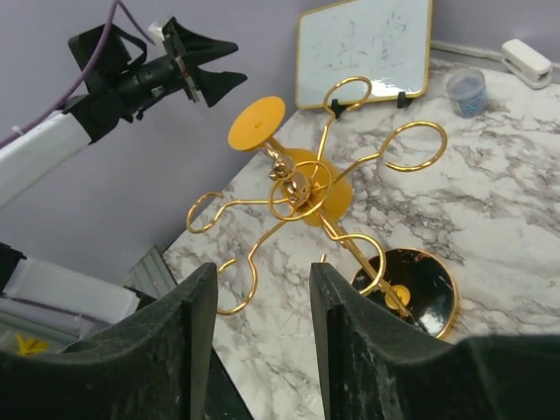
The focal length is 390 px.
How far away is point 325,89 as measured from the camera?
0.839m

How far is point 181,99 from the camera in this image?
0.823 meters

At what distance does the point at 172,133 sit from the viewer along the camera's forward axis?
84.7 cm

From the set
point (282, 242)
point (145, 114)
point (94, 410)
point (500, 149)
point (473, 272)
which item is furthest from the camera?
point (145, 114)

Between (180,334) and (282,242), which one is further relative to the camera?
(282,242)

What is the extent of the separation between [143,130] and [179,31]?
275 millimetres

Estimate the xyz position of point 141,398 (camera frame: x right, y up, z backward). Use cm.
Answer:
(-2.5, -3.4, -7.0)

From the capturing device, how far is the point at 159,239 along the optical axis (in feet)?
3.105

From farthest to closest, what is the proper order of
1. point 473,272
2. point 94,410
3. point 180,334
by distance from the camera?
point 473,272 > point 180,334 > point 94,410

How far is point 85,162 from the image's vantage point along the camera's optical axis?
0.780 meters

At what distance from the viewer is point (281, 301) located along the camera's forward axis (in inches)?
26.12

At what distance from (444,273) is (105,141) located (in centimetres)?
66.8

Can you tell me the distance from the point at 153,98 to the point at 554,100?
0.615 metres

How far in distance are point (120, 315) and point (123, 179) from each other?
0.333 meters

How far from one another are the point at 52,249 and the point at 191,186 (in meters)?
0.324

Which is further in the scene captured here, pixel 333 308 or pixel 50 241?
pixel 50 241

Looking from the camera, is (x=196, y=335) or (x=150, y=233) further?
(x=150, y=233)

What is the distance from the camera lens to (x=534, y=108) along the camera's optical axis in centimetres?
60.1

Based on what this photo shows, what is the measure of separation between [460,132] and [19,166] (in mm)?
657

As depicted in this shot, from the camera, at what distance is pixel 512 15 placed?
62.7 centimetres

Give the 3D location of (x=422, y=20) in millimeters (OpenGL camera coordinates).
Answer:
(257, 343, -704)

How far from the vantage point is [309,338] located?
0.598m

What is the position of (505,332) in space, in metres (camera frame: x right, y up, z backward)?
(0.273, -0.148, -0.461)
